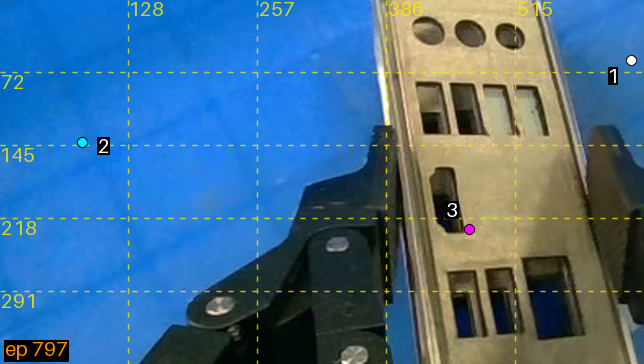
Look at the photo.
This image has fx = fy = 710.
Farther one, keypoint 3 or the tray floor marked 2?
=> the tray floor marked 2
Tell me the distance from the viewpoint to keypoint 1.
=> about 17.9 cm
